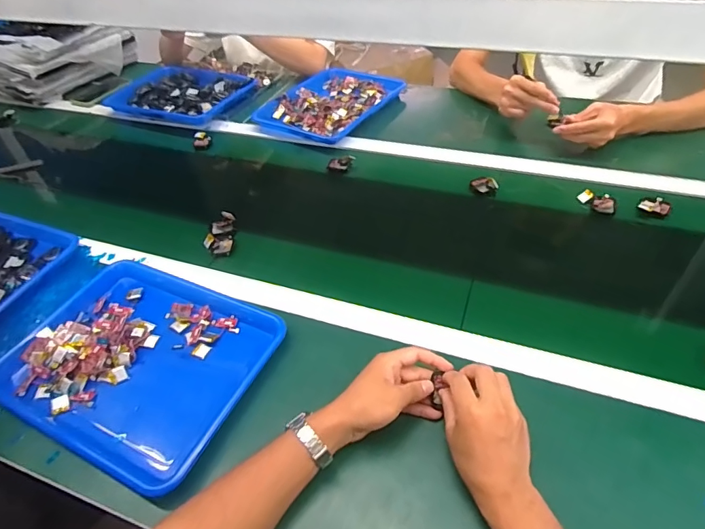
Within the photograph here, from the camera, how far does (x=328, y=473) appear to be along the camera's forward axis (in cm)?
48.2

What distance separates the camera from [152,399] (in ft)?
1.841

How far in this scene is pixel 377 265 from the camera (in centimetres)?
72.7

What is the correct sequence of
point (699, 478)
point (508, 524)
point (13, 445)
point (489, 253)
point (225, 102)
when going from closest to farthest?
1. point (508, 524)
2. point (699, 478)
3. point (13, 445)
4. point (225, 102)
5. point (489, 253)

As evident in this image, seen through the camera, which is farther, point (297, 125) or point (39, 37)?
point (39, 37)

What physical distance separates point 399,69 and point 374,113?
1.385 meters

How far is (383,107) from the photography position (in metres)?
1.045

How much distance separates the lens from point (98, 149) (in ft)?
4.371

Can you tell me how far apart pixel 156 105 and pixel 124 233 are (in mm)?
576

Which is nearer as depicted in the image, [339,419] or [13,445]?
[339,419]

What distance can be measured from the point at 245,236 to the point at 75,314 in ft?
0.882

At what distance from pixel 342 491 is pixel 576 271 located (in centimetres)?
100.0

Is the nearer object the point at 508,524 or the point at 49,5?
the point at 508,524

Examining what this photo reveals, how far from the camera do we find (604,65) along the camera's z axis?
39.28 inches

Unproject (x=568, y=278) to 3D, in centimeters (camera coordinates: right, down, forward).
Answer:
(60.3, 3.9, 123.8)

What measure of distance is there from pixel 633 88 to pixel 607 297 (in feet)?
1.710

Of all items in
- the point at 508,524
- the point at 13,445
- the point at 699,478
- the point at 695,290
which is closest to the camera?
the point at 508,524

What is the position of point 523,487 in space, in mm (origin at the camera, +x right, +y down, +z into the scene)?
(158, 205, 409)

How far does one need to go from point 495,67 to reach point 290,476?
118.8cm

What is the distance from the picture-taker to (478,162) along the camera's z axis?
87.9 cm

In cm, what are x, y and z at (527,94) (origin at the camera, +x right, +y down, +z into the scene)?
(32.9, -31.8, 83.2)

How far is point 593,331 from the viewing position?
1.985 ft

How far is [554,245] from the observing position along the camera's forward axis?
4.033 feet
